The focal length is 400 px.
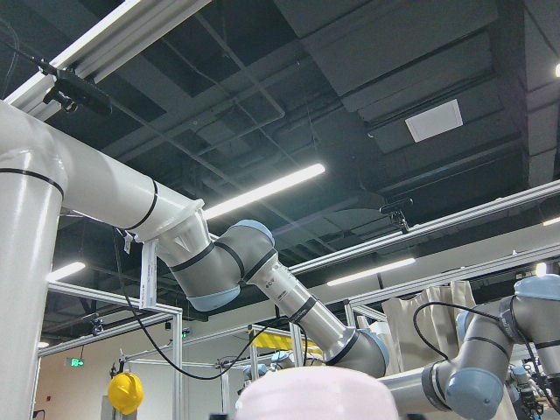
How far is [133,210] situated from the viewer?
2.562 ft

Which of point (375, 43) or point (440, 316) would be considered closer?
point (440, 316)

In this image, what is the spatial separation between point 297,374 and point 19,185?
1.864ft

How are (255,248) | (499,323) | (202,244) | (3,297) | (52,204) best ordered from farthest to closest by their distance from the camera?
(255,248), (202,244), (499,323), (52,204), (3,297)

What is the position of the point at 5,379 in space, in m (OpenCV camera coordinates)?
(-0.343, 0.213, 0.500)

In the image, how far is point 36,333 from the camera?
0.552m

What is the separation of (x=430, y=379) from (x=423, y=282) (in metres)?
1.318

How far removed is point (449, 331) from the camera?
182.1 cm

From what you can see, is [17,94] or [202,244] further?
[202,244]

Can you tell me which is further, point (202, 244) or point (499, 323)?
point (202, 244)

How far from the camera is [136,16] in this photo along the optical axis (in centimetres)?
58.6

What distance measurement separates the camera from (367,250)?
1.552 m

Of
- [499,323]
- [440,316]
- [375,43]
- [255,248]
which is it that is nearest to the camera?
[499,323]

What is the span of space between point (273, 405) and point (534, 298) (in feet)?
2.158

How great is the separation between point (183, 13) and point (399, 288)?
69.58 inches

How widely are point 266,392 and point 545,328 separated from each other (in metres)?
0.647

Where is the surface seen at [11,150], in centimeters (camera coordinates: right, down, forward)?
(-39.7, -8.5, 59.5)

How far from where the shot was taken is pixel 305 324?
0.979m

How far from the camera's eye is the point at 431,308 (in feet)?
6.176

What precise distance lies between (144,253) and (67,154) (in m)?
0.270

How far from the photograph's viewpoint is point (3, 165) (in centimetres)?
58.7

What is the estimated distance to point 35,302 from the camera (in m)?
0.560

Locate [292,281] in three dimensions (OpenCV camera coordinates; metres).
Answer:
(0.029, 0.182, 1.011)
